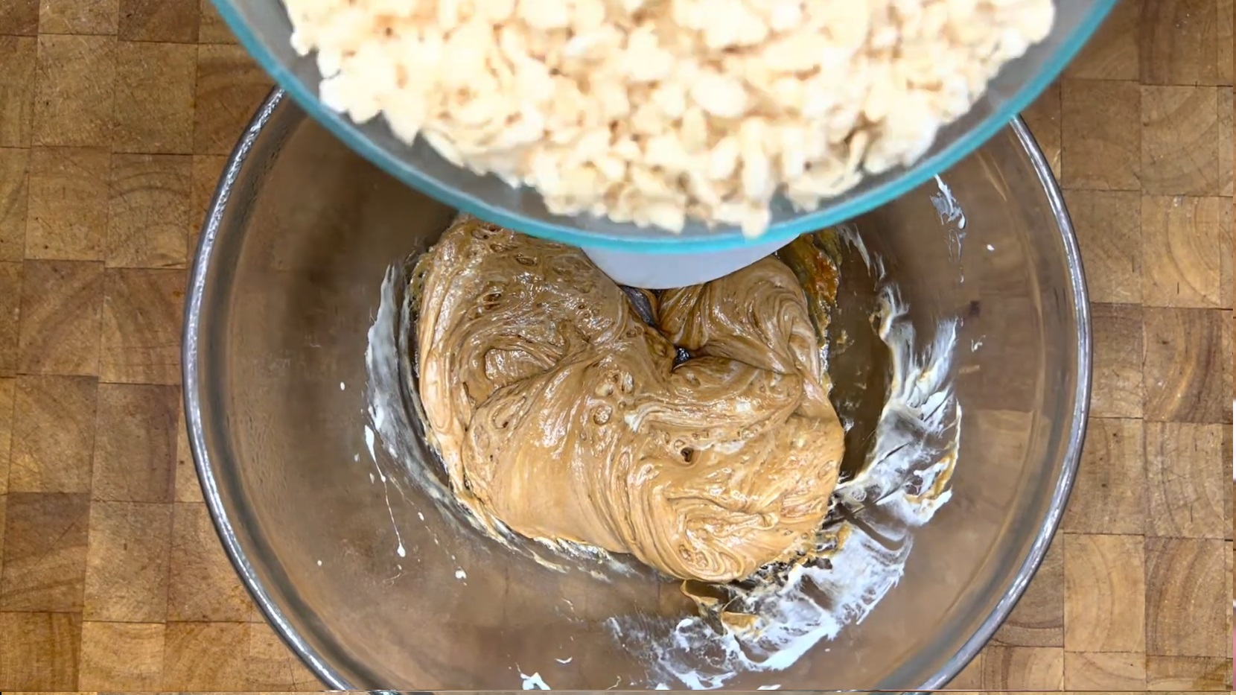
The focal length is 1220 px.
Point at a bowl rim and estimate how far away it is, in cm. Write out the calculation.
Location: (335, 674)
Edges: (187, 402), (1082, 427)
Size in pixels = √((1082 - 187)² + (427 - 402)²) = 895 px
Physical size ≈ 24.1 cm
Distance from the camera = focal length × physical size / size in pixels = 1220 × 24.1 / 895 = 32.9 cm
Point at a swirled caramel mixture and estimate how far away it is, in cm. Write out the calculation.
Location: (627, 406)
Edges: (419, 320), (835, 483)
Size in pixels = √((835 - 419)² + (483 - 320)²) = 447 px
Physical size ≈ 13.9 cm
Distance from the camera = focal length × physical size / size in pixels = 1220 × 13.9 / 447 = 37.9 cm
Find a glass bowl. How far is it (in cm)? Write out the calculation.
Location: (511, 605)
Edges: (189, 432), (1080, 432)
Size in pixels = 1080 - 189 = 891 px
Physical size ≈ 25.5 cm
Distance from the camera = focal length × physical size / size in pixels = 1220 × 25.5 / 891 = 34.9 cm
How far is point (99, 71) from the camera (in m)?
0.40
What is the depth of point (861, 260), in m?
0.38
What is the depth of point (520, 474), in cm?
37.2
